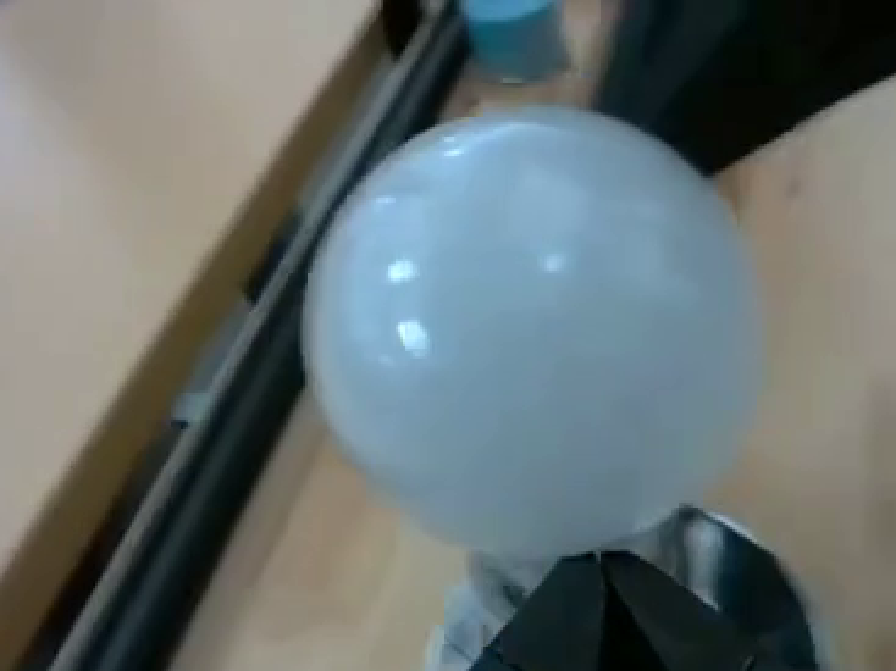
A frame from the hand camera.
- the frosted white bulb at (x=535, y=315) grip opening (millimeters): 60
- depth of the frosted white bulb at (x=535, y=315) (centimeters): 9.0
